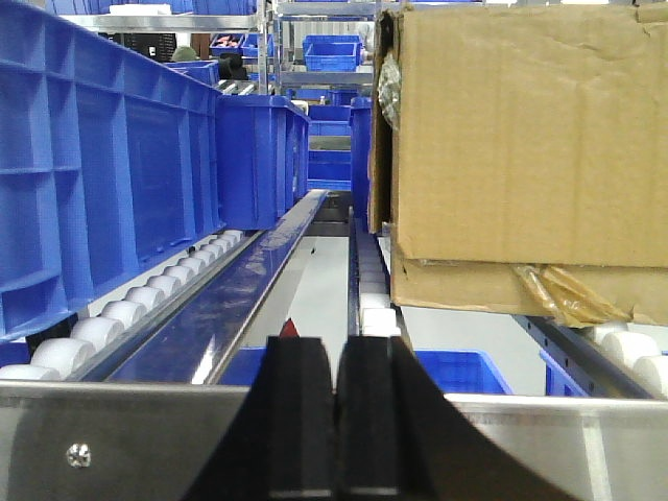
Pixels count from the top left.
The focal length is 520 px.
Input: how far between the spot at pixel 106,87 and the spot at pixel 132,324
[inches]
Output: 6.0 in
Input: Camera-wise, the spot at pixel 623,439 or the spot at pixel 592,330, which is closer?
Output: the spot at pixel 623,439
Input: Are the camera and the spot at pixel 106,87 separated by more than 25 in? True or false?
Output: false
Input: Distance from camera to the spot at pixel 132,324: does it exceed 20 in? True or false?
Output: false
Input: Nearer to camera: the spot at pixel 569,56, or the spot at pixel 397,445?
Output: the spot at pixel 397,445
Input: distance from camera to the spot at pixel 634,404 (inches)?
Output: 7.8 in
